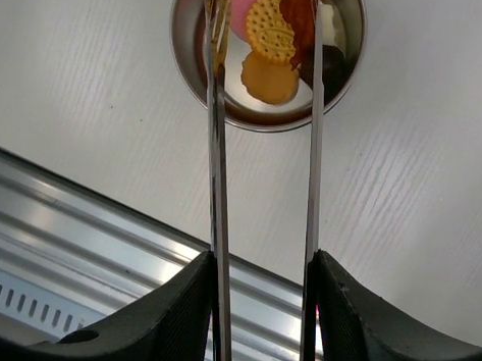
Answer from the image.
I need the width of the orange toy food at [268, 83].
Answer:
0.026 m
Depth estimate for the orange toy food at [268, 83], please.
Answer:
0.282 m
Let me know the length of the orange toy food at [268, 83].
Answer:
0.041 m
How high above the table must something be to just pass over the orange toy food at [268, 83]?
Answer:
0.024 m
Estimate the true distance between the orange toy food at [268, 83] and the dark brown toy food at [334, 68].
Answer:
0.047 m
